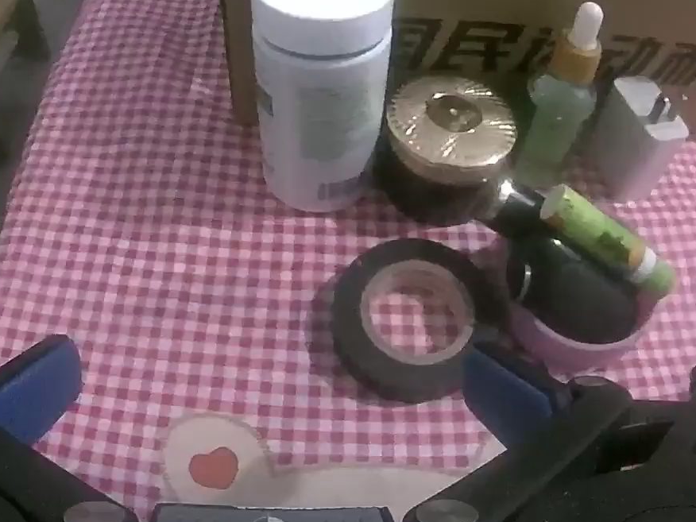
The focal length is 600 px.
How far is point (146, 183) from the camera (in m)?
0.27
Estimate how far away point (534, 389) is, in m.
0.10
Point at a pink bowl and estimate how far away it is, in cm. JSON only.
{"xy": [567, 356], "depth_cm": 19.2}
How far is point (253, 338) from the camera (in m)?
0.22
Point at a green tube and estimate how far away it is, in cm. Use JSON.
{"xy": [567, 209], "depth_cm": 18.6}
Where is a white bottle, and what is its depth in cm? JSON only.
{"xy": [319, 1], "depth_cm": 18.1}
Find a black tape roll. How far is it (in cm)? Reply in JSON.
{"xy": [395, 374], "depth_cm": 19.7}
